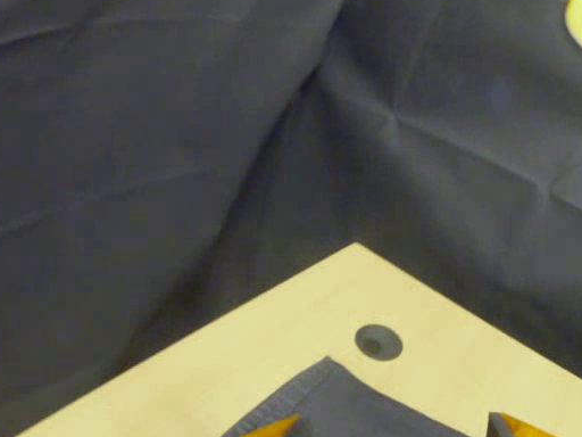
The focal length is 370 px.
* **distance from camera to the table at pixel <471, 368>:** 38.1 cm.
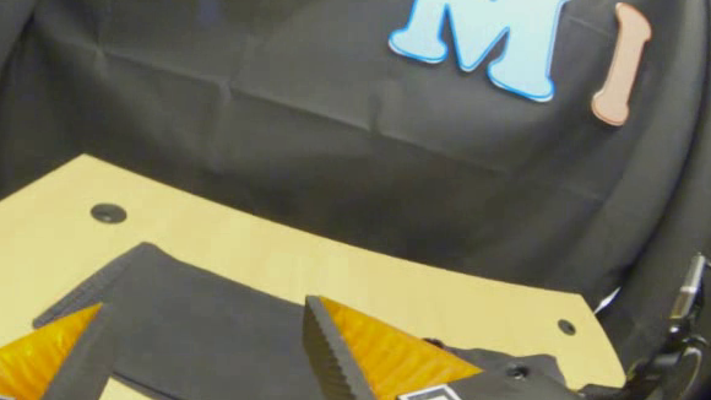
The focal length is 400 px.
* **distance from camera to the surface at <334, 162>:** 88.8 cm.
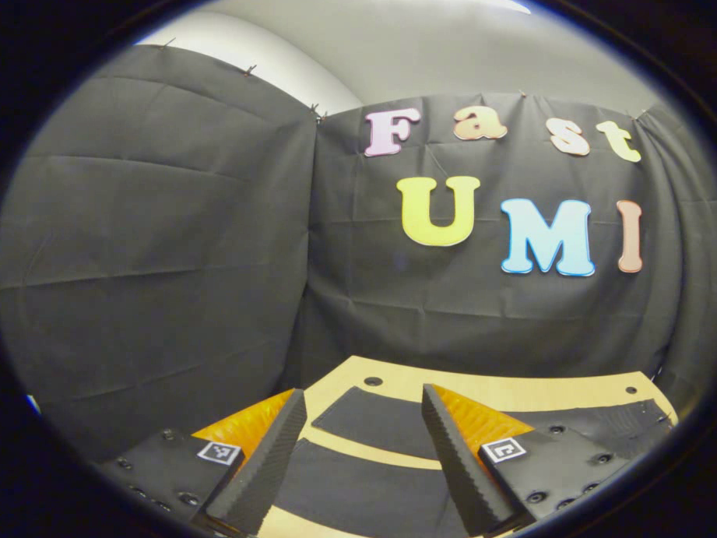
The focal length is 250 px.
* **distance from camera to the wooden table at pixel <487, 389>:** 65.1 cm.
